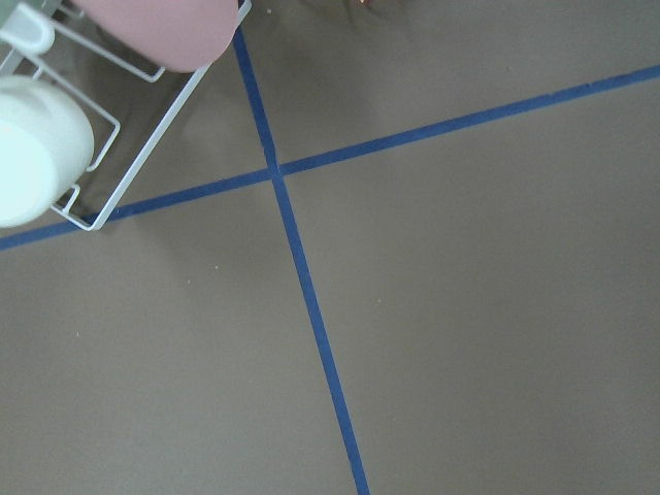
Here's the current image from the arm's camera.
Is the point at (x=127, y=359) nearer than 50cm to the camera or not? Answer: yes
Is the point at (x=356, y=244) nearer than 20cm to the camera or not? Answer: no
Is the point at (x=19, y=119) nearer than 40cm to the camera or not? Answer: yes
Is the point at (x=50, y=264) nearer than 100cm to the camera or not? Answer: yes
Is the point at (x=15, y=290) nearer than 20cm to the camera or not? Answer: no
Is the point at (x=472, y=449) nearer than 50cm to the camera or not? Answer: yes
Distance of the point at (x=512, y=153) from camera < 51cm? Answer: yes
